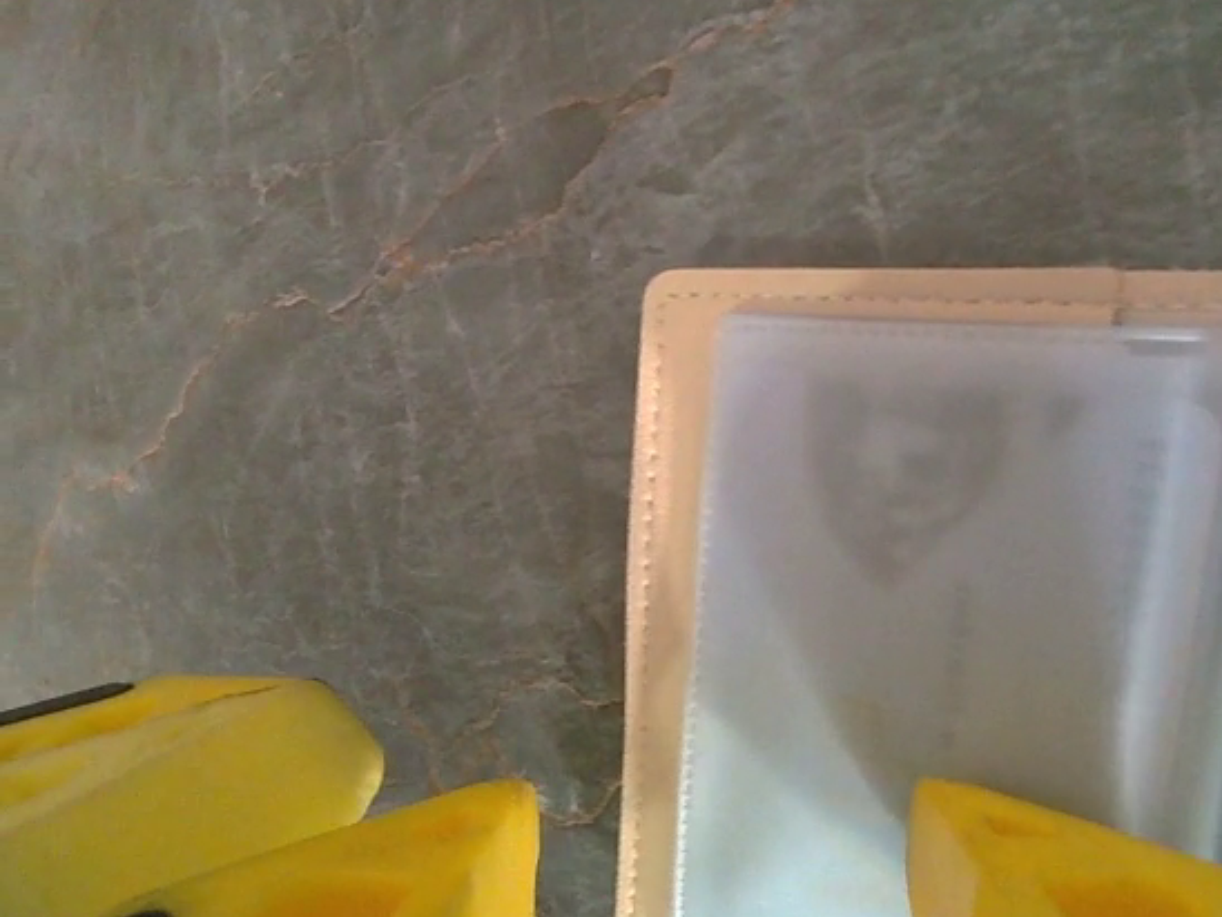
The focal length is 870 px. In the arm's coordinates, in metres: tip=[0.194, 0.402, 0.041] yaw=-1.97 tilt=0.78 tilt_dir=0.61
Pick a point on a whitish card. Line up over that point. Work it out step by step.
Whitish card: pixel (915, 503)
Spot straight below the gripper: (790, 788)
Offset right in the image ≈ 0.015 m
Offset up in the image ≈ 0.034 m
Image right, in the arm's axes = (cos(yaw), sin(yaw)) = (cos(-1.97), sin(-1.97)) = (-0.389, -0.921)
Image up, in the arm's axes = (-sin(yaw), cos(yaw)) = (0.921, -0.389)
Move = offset right × image right + offset up × image up = 0.015 × (-0.389, -0.921) + 0.034 × (0.921, -0.389) = (0.025, -0.027) m
New position = tip + move = (0.194, 0.402) + (0.025, -0.027) = (0.219, 0.375) m
Distance to move = √(0.025² + (-0.027)²) = 0.037 m
Lined up before moving (within 0.02 m)? 0.037 ≥ 0.02, so no
